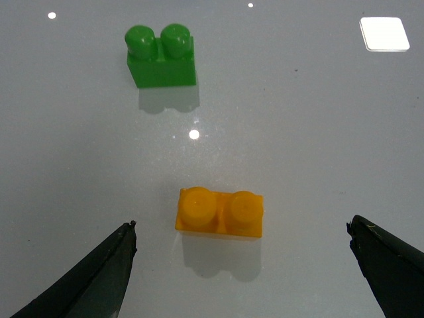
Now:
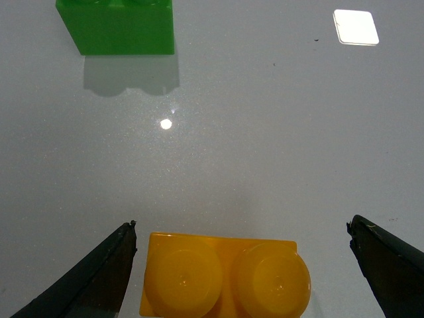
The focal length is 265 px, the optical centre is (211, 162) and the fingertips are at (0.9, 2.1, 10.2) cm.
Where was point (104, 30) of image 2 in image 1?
[152, 73]
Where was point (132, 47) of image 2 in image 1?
[169, 82]
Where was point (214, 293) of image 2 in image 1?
[212, 213]
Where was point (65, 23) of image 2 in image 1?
[131, 71]
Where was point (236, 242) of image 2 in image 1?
[226, 192]
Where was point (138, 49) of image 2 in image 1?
[173, 83]
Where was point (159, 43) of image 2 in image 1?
[186, 79]
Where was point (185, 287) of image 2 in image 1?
[197, 207]
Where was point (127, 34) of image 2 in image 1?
[166, 75]
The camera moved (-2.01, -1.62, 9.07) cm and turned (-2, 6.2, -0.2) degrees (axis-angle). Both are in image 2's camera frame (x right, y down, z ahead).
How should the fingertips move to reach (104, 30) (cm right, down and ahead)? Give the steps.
Same point in image 1: (152, 73)
Lens distortion: small
Without the rotation = (152, 73) rotated by (2, -6.2, 0.2) degrees = (120, 59)
Parallax in y = 59 - 30 = 29 px
Pixels from centre = 59 - 162 = -103 px
Depth = (focal length × move down - pixels from centre × move ahead) / parallax = (265 × (-1.62) - (-103) × 9.07) / 29 = (-429.3 - (-934.21)) / 29 = 504.91 / 29 = 17.4 cm
Right of the camera ≈ -7.1 cm
Down from the camera ≈ -8.8 cm
Offset = (right, down, depth) - fingertips = (-7.1, -8.8, 17.4) - (0.9, 2.1, 10.2) = (-8.0, -10.9, 7.2) cm
Would the fingertips close on that exact spot? no
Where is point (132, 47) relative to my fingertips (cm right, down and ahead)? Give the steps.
Same point in image 1: (169, 82)
Lens distortion: small
Without the rotation = (169, 82) rotated by (2, -6.2, 0.2) degrees = (139, 70)
Parallax in y = 70 - 47 = 23 px
Pixels from centre = 70 - 162 = -92 px
Depth = (focal length × move down - pixels from centre × move ahead) / parallax = (265 × (-1.62) - (-92) × 9.07) / 23 = (-429.3 - (-834.44)) / 23 = 405.14 / 23 = 17.6 cm
Right of the camera = (x - centre x) × depth / focal length = (132 - 211) × 17.6 / 265 = -5.2 cm
Down from the camera = (y - centre y) × depth / focal length = (47 - 162) × 17.6 / 265 = -7.6 cm
Offset = (right, down, depth) - fingertips = (-5.2, -7.6, 17.6) - (0.9, 2.1, 10.2) = (-6.1, -9.7, 7.4) cm
Would the fingertips close on that exact spot? no
